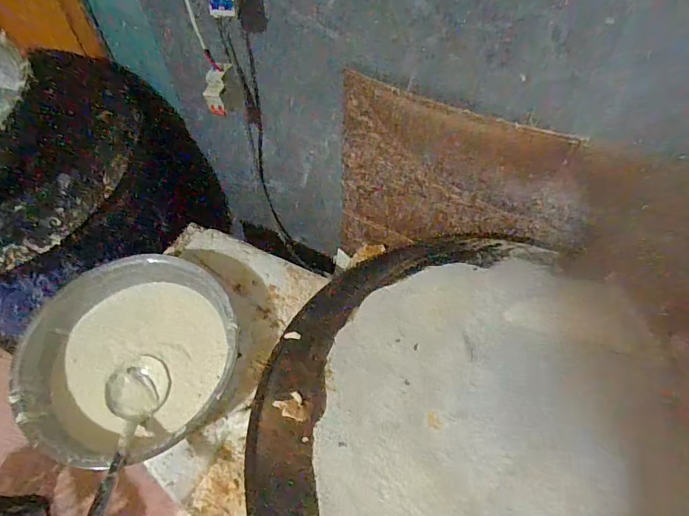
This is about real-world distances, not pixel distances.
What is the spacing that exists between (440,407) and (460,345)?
0.256 ft

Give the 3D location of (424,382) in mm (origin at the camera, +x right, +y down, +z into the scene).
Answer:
(88, 141, 504)

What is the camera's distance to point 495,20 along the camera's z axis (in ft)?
1.734

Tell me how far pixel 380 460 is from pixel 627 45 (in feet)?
1.636

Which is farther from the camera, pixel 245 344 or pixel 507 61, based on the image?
pixel 245 344

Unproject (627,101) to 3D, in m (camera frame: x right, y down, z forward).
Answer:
(0.313, -0.175, 0.523)

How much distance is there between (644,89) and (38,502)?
1.632m

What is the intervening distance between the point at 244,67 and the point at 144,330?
20.75 inches

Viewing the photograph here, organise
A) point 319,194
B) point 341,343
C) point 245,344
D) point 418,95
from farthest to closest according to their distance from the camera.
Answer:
point 319,194, point 245,344, point 418,95, point 341,343

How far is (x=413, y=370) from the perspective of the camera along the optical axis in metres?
0.513

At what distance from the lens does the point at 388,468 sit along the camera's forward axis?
0.456 metres

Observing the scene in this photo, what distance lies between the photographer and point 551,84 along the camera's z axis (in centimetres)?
54.4

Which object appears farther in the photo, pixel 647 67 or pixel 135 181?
pixel 135 181

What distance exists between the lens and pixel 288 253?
1.133m

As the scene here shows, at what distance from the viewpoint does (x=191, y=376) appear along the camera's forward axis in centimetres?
77.7

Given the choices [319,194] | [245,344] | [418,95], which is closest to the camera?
[418,95]

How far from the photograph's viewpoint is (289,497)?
450mm

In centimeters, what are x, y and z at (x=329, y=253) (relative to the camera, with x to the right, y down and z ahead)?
(-4.2, -1.0, 112.1)

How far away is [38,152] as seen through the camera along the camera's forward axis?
0.733 m

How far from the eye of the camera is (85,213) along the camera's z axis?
85.3cm

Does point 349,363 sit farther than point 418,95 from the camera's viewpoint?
No

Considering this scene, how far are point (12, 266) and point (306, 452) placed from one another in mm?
686

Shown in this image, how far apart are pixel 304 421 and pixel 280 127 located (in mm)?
601
